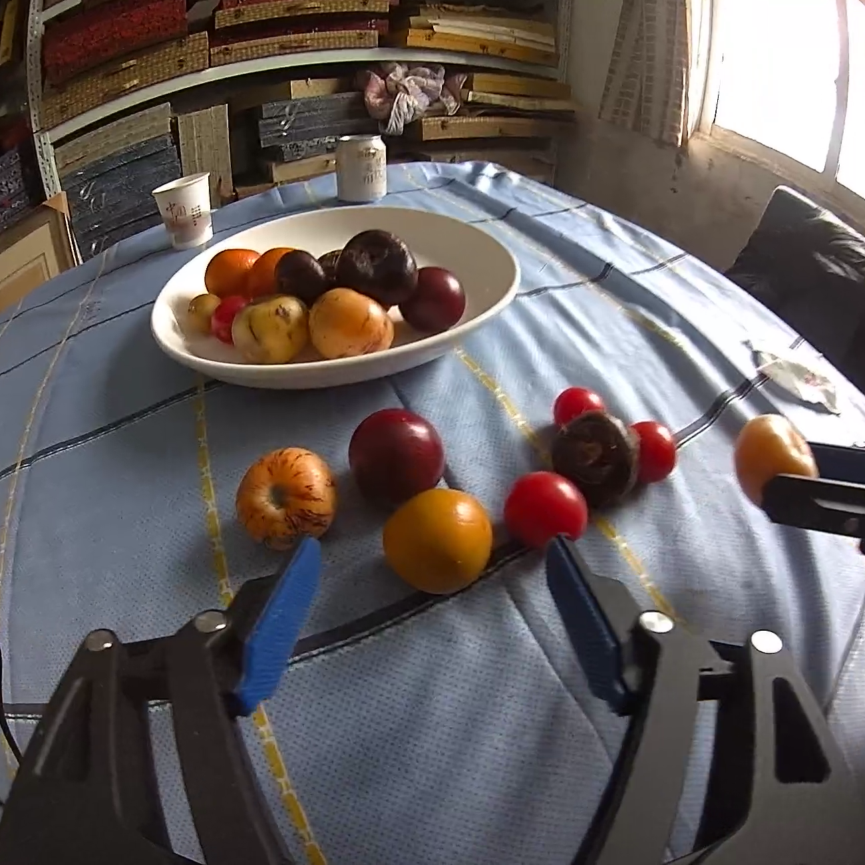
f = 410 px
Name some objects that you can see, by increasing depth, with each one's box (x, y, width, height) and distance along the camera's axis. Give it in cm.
orange fruit: [734, 415, 84, 90]; 11.4 cm
orange fruit: [383, 488, 109, 106]; 12.9 cm
red tomato: [504, 471, 84, 78]; 14.4 cm
red tomato: [631, 421, 46, 63]; 16.6 cm
yellow potato: [232, 295, 77, 69]; 18.8 cm
red tomato: [553, 387, 53, 40]; 18.9 cm
red tomato: [210, 295, 38, 49]; 21.2 cm
orange fruit: [246, 248, 47, 49]; 22.3 cm
orange fruit: [204, 249, 56, 49]; 23.3 cm
white oval plate: [151, 206, 368, 183]; 27.2 cm
white paper cup: [152, 172, 61, 78]; 33.9 cm
white can: [336, 134, 51, 68]; 41.1 cm

